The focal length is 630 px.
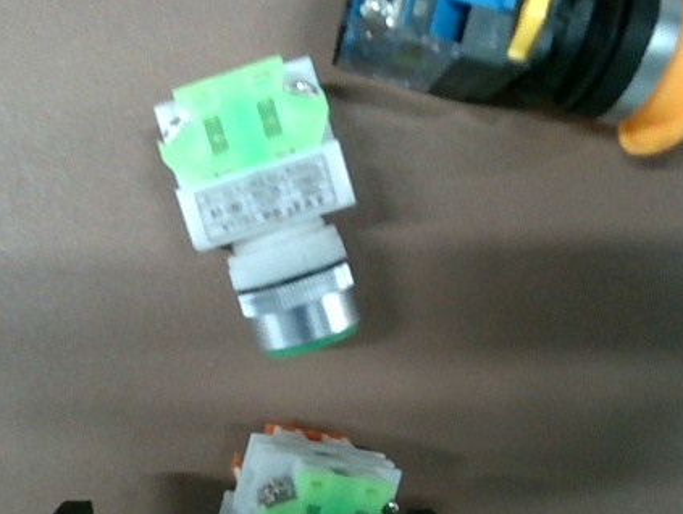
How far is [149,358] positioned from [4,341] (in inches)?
1.51

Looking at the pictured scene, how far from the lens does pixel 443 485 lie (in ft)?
0.55

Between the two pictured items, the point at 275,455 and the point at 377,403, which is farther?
the point at 377,403

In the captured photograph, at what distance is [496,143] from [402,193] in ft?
0.09

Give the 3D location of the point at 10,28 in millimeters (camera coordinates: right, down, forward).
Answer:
(-82, -56, 152)

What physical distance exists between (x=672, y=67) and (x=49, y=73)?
0.463ft

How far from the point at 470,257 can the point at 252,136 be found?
0.07 metres

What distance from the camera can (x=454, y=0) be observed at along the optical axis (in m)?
0.13

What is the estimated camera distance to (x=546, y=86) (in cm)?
14.1

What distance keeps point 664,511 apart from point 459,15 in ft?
0.46

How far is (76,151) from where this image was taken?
155mm

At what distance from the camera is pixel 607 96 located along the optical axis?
14.0 centimetres

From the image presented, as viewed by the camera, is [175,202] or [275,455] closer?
[275,455]

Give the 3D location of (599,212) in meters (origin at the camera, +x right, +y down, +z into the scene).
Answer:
(0.066, -0.011, 0.168)

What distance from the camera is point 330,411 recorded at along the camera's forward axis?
164 mm

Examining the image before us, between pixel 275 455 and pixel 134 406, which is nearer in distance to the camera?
pixel 275 455

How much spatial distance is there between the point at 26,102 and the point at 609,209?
5.91 inches

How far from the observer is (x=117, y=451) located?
15.9 centimetres

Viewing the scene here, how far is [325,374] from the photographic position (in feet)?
0.54

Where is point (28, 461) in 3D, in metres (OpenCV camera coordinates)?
(-0.084, 0.055, 0.157)

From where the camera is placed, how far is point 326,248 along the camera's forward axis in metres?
0.14
